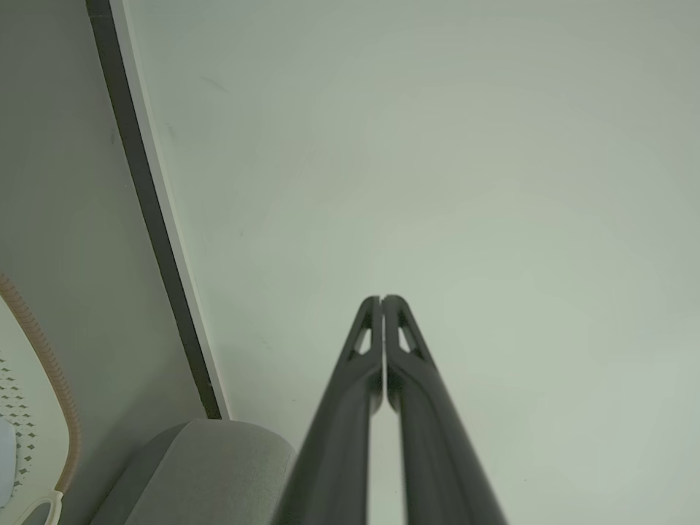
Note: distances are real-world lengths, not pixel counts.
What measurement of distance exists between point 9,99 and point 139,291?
38.7 cm

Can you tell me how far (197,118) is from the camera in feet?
2.225

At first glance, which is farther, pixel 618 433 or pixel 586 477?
pixel 586 477

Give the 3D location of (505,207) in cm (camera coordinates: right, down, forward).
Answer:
(30.8, -10.9, 68.6)

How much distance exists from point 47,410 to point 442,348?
72.2cm

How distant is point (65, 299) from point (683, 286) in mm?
1190

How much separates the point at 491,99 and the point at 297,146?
35.6cm

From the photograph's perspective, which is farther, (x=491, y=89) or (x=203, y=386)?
(x=203, y=386)

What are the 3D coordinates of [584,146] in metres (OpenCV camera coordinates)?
(0.429, -0.212, 0.622)

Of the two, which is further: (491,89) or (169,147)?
(169,147)

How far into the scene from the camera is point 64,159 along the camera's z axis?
58.0 centimetres

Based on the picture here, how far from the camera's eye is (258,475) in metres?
0.622

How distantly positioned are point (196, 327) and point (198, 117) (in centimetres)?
47.6

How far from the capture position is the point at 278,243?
2.534ft

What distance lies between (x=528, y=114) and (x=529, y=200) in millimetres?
160

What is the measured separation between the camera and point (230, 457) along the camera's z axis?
2.117 feet

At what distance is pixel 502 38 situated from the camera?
1.863 feet

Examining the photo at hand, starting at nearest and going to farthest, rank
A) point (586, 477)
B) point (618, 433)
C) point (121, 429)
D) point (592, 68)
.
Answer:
point (592, 68)
point (121, 429)
point (618, 433)
point (586, 477)

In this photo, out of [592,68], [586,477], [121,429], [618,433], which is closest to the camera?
[592,68]

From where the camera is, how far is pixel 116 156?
0.691 meters

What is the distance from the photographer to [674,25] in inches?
20.68

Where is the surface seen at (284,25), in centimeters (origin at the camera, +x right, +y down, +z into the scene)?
(-10.7, -39.0, 59.9)

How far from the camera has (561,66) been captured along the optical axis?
574mm
